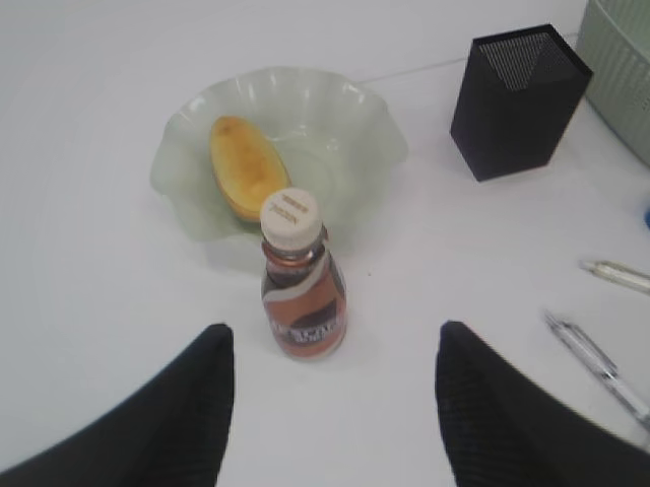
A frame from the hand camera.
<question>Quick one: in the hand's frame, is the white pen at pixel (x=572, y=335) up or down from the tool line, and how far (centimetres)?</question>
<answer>13.9 cm down</answer>
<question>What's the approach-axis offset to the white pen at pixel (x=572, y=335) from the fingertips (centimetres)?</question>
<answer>22.3 cm</answer>
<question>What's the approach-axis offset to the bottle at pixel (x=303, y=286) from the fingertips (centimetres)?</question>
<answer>16.0 cm</answer>
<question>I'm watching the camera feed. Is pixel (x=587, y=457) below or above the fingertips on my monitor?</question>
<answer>below</answer>
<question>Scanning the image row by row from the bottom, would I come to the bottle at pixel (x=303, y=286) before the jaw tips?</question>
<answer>no</answer>
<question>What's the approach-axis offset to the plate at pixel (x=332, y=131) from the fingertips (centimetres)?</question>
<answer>39.8 cm</answer>
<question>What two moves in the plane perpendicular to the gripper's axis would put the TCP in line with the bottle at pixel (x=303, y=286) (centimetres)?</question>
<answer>1.7 cm left, 6.6 cm down</answer>
